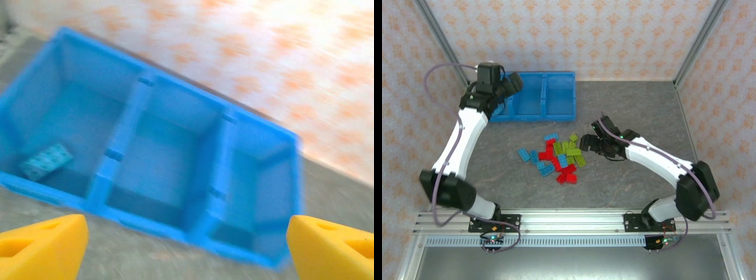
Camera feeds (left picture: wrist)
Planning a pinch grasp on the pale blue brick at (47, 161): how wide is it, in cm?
3.7 cm

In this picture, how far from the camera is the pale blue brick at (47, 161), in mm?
344 mm

